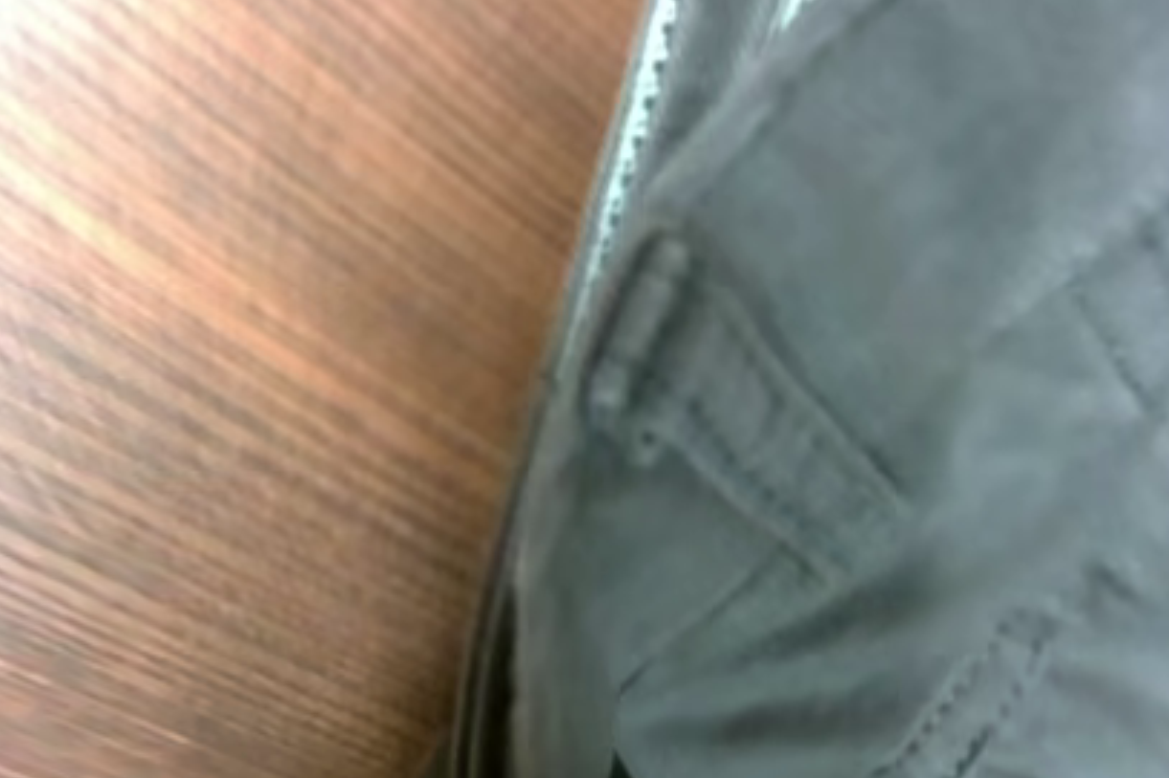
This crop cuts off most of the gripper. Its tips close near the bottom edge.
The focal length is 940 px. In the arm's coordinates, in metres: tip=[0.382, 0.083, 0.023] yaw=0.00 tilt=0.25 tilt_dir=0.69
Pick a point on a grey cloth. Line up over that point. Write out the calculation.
Grey cloth: at (972, 575)
Where the gripper would land: (475, 610)
Gap right in the picture: about 0.076 m
Gap up in the picture: about -0.001 m
Picture right, in the arm's axes = (cos(yaw), sin(yaw)) = (cos(0.00), sin(0.00)) = (1.000, 0.000)
Picture up, in the arm's axes = (-sin(yaw), cos(yaw)) = (0.000, 1.000)
Move = gap right * picture right + gap up * picture up = 0.076 * (1.000, 0.000) + (-0.001) * (0.000, 1.000) = (0.076, -0.001) m
Target = tip + move = (0.382, 0.083) + (0.076, -0.001) = (0.458, 0.082) m
Length of the move = sqrt(0.076^2 + (-0.001)^2) = 0.076 m
Lined up to begin with (within 0.02 m)? 0.076 >= 0.02, so no
